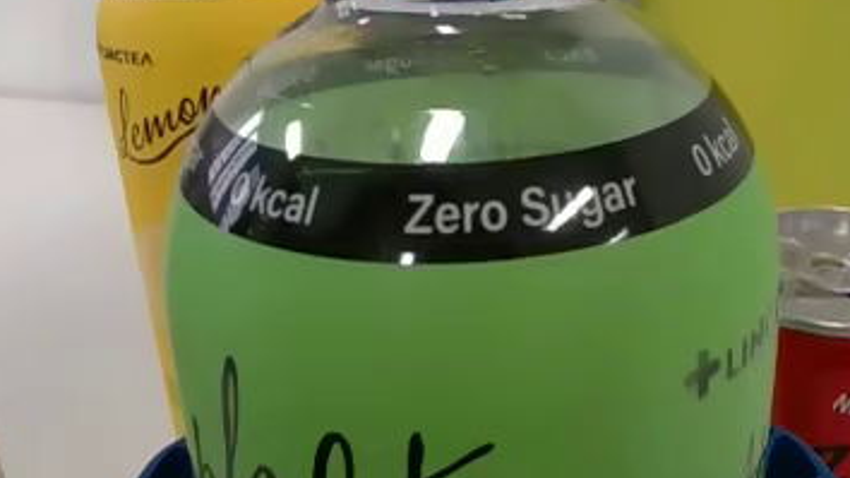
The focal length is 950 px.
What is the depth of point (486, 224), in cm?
8.1
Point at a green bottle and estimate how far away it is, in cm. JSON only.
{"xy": [474, 339], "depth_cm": 8.1}
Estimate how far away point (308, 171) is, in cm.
8.6
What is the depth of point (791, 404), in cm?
17.7
